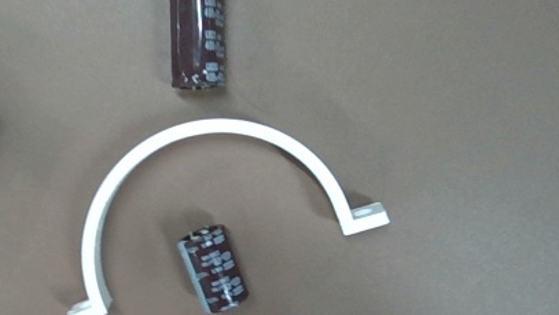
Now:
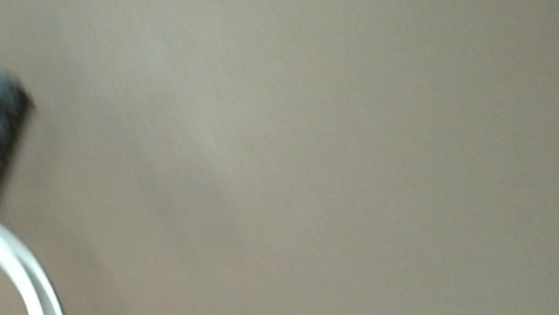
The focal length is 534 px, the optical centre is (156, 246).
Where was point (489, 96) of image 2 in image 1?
out of view
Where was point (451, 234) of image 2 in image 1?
out of view
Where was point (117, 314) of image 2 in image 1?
[382, 151]
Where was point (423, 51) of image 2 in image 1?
out of view
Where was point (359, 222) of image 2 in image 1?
out of view
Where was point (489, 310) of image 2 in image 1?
out of view
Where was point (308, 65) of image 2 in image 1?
out of view
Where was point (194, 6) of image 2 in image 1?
out of view
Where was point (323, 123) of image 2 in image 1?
out of view
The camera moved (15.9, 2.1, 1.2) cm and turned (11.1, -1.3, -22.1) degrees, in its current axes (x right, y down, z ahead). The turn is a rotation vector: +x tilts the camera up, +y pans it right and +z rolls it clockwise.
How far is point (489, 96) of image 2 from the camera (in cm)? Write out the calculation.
In image 1: out of view, so can't triangulate
Depth ≈ 26.1 cm
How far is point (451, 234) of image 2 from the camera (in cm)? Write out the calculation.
In image 1: out of view, so can't triangulate
Depth ≈ 26.3 cm
